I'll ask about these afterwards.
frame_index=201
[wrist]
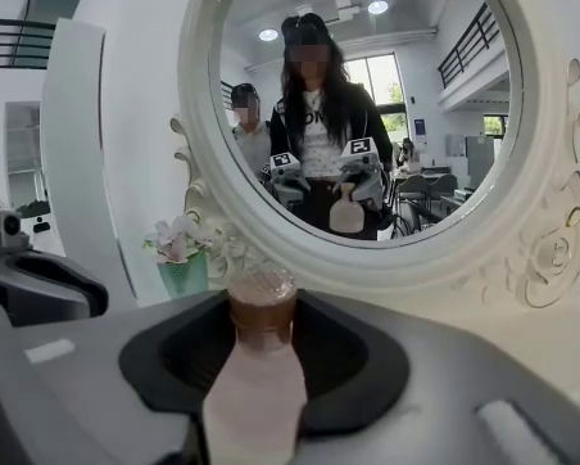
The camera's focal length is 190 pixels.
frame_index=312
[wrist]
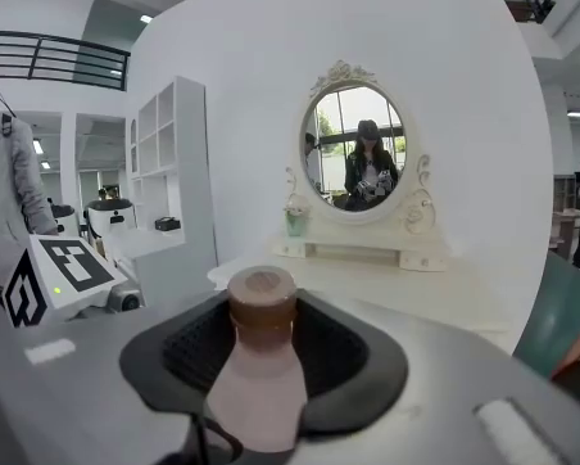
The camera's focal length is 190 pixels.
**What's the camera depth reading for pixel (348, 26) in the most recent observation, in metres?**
0.563

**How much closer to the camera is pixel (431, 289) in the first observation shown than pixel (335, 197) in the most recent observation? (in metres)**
0.646

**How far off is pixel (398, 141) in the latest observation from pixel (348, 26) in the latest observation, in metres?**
0.577

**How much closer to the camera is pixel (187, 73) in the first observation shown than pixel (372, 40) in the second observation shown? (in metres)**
0.329

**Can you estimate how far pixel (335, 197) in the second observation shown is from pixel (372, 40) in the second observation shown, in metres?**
0.708

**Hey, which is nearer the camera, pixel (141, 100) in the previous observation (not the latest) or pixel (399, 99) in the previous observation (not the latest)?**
pixel (141, 100) in the previous observation (not the latest)

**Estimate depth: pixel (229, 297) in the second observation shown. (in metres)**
0.097

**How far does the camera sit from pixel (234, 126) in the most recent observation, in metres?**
1.032

